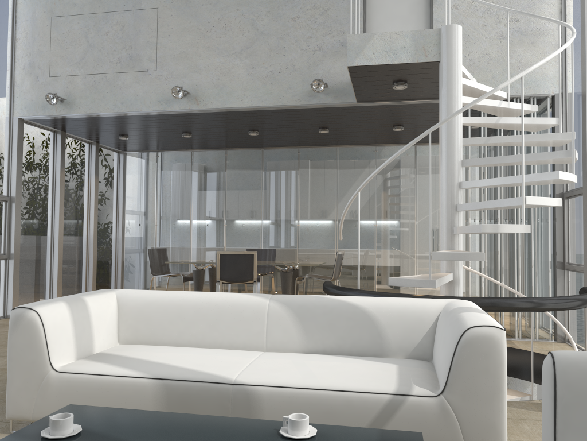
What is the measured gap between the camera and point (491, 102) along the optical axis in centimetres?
475

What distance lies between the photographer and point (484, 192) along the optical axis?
229 inches

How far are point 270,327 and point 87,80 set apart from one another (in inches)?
196

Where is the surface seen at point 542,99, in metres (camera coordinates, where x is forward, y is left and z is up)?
(5.77, -2.82, 1.38)

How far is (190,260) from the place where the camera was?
25.3 feet

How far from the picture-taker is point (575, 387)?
165 cm

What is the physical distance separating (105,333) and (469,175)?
4.23 meters

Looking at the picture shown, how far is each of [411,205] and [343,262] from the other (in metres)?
1.48

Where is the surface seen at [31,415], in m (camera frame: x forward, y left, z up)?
(2.73, 1.41, -1.05)

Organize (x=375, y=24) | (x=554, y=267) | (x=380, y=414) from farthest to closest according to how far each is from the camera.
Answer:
(x=375, y=24)
(x=554, y=267)
(x=380, y=414)

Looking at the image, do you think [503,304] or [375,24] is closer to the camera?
[503,304]

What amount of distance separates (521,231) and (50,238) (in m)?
6.69

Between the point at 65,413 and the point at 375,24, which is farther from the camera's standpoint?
the point at 375,24

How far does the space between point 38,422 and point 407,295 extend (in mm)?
2455

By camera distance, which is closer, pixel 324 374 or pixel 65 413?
pixel 65 413

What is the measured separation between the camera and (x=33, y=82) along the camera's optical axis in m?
6.83

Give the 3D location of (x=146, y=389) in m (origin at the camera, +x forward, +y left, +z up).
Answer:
(2.61, 0.76, -0.86)

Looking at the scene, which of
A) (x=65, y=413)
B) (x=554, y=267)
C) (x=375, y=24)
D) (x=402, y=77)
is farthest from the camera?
(x=375, y=24)

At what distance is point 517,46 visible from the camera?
5659 millimetres

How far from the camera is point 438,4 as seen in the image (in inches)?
230

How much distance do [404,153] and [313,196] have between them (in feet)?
5.59

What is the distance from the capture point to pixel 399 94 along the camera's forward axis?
5.64m

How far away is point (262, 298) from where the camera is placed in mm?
3310
